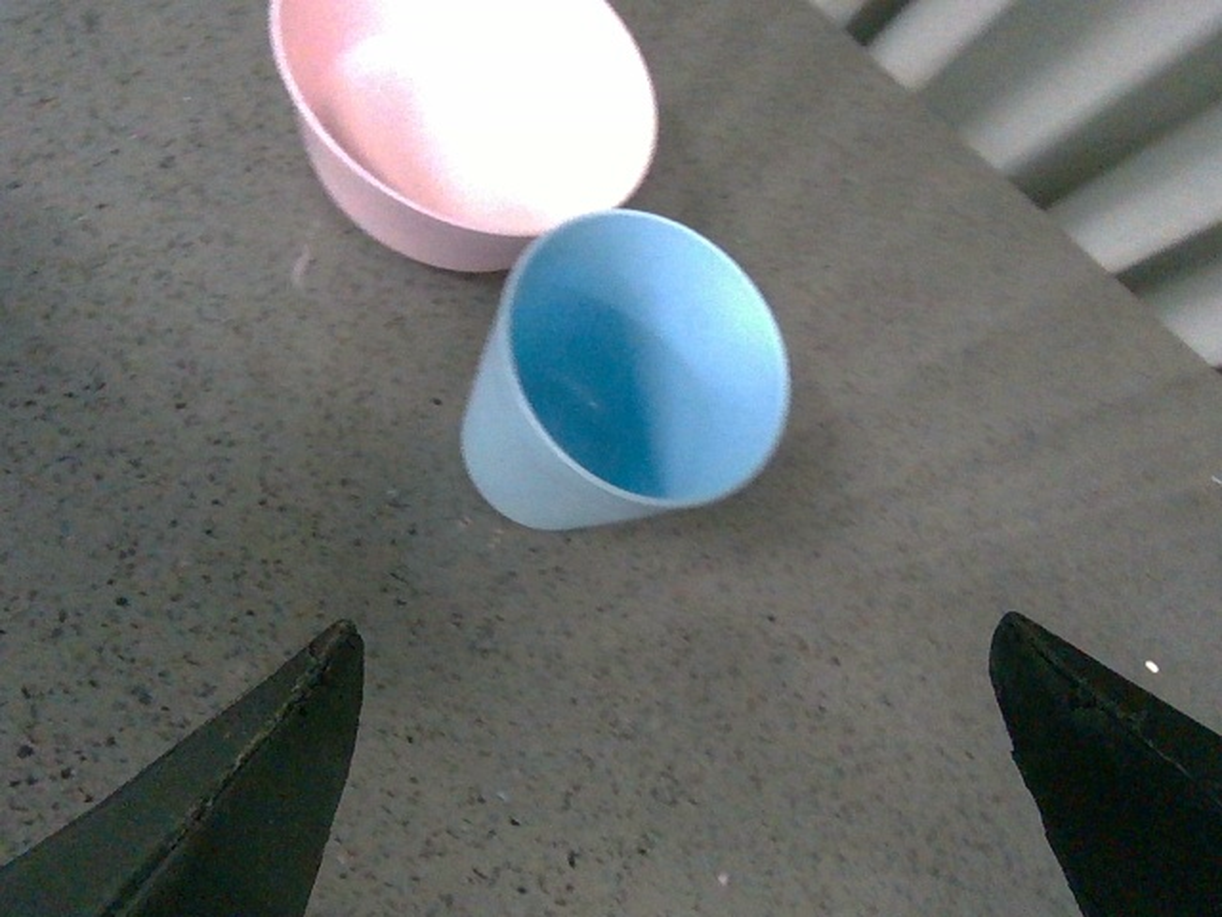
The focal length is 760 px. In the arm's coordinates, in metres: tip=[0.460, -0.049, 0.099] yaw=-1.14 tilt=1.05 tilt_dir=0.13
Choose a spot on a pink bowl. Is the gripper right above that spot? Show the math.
Pink bowl: pixel (468, 125)
Spot straight below the gripper: (408, 736)
Offset right in the picture: about -0.011 m (measured parallel to the ground, though from here the point appears right of the landing spot)
Offset up in the picture: about 0.209 m
Picture right, in the arm's axes = (cos(yaw), sin(yaw)) = (cos(-1.14), sin(-1.14)) = (0.418, -0.909)
Picture up, in the arm's axes = (-sin(yaw), cos(yaw)) = (0.909, 0.418)
Move = offset right * picture right + offset up * picture up = -0.011 * (0.418, -0.909) + 0.209 * (0.909, 0.418) = (0.185, 0.097) m
New position = tip + move = (0.460, -0.049) + (0.185, 0.097) = (0.645, 0.048) m
Length of the move = sqrt(0.185^2 + 0.097^2) = 0.209 m
Lined up (within 0.02 m)? 0.209 >= 0.02, so no
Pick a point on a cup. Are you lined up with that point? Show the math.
Cup: pixel (625, 348)
Spot straight below the gripper: (408, 736)
Offset right in the picture: about 0.039 m
Offset up in the picture: about 0.111 m
Picture right, in the arm's axes = (cos(yaw), sin(yaw)) = (cos(-1.14), sin(-1.14)) = (0.418, -0.909)
Picture up, in the arm's axes = (-sin(yaw), cos(yaw)) = (0.909, 0.418)
Move = offset right * picture right + offset up * picture up = 0.039 * (0.418, -0.909) + 0.111 * (0.909, 0.418) = (0.117, 0.011) m
New position = tip + move = (0.460, -0.049) + (0.117, 0.011) = (0.577, -0.038) m
Length of the move = sqrt(0.117^2 + 0.011^2) = 0.118 m
Lined up (within 0.02 m)? 0.118 >= 0.02, so no
